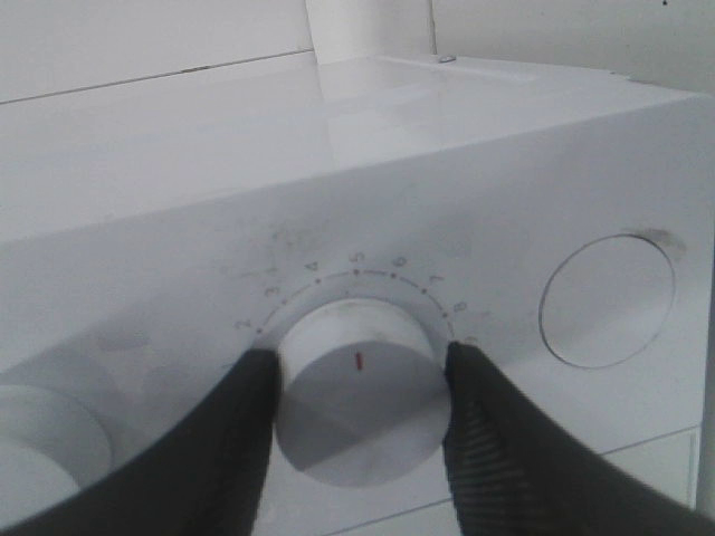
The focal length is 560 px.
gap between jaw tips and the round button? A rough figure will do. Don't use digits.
Six centimetres
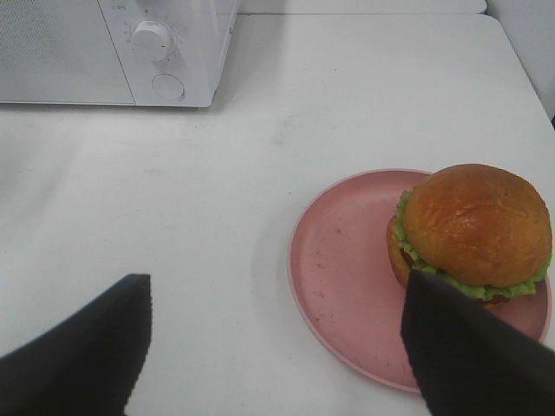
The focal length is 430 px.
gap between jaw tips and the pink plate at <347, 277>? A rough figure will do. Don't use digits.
Twenty-eight centimetres
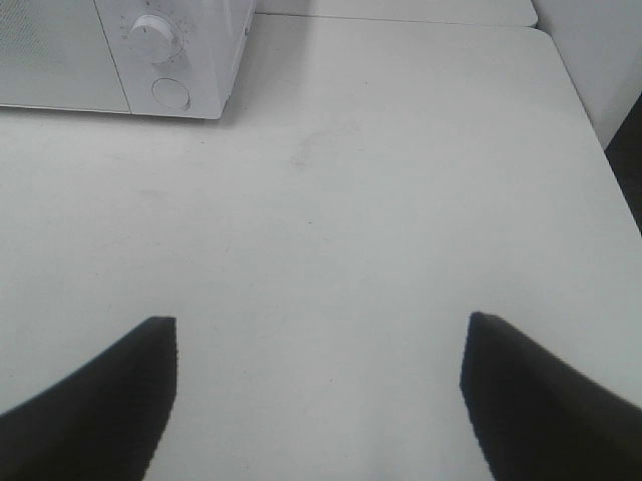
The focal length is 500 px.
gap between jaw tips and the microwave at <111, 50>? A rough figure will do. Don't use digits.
Forty-four centimetres
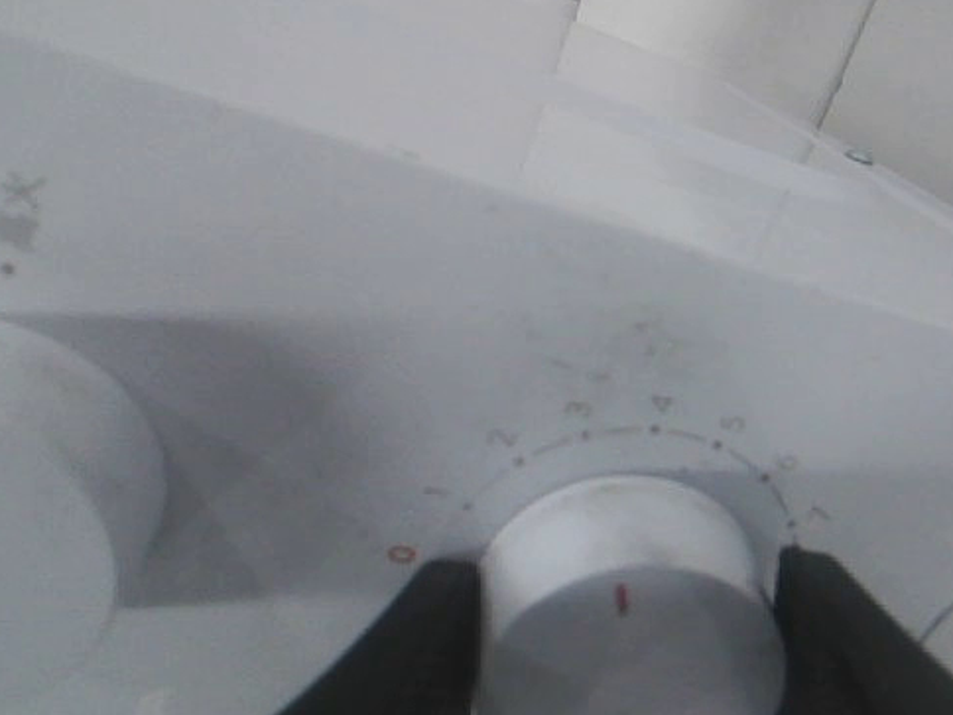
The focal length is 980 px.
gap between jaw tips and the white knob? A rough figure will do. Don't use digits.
Six centimetres
